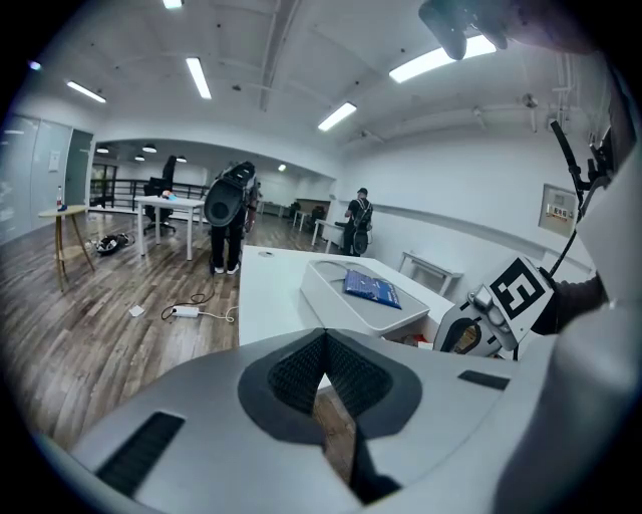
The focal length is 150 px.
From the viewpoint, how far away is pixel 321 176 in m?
5.298

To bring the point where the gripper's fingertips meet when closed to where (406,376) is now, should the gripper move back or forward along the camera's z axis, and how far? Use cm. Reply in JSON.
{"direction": "back", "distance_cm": 6.4}

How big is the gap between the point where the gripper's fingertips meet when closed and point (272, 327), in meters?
0.190

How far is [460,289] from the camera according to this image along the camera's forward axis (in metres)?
1.769

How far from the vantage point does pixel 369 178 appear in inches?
139.24

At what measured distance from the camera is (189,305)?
3.351ft

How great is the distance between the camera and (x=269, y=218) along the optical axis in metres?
5.497

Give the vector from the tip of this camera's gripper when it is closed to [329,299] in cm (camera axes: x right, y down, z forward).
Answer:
(0.2, 2.9, 16.7)

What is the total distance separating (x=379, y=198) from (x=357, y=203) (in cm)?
98.1

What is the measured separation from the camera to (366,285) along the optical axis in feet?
0.998

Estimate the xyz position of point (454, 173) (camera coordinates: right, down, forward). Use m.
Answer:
(2.109, -1.334, 1.817)

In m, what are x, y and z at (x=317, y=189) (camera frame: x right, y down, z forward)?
(-0.261, -2.530, 5.499)

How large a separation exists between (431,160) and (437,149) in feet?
0.808

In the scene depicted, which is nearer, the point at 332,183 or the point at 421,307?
the point at 421,307

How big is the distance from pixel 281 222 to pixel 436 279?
522.0 centimetres

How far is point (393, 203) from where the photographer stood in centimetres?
290.7

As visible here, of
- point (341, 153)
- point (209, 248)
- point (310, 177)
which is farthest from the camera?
point (310, 177)

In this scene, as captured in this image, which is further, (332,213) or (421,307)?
(332,213)

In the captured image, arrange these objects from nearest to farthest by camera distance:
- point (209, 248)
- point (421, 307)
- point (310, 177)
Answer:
point (421, 307) < point (209, 248) < point (310, 177)

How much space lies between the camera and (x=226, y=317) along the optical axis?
1076 millimetres

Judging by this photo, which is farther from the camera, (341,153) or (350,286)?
(341,153)

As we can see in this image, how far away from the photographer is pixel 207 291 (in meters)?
1.274

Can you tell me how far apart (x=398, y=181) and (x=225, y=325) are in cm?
361.0

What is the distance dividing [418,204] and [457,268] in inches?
51.17

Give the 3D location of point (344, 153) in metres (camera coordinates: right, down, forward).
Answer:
(0.651, -3.306, 4.326)

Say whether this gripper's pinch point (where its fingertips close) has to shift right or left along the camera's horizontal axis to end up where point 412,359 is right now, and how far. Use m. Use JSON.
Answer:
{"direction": "right", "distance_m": 0.032}

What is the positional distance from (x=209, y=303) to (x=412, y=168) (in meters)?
3.778
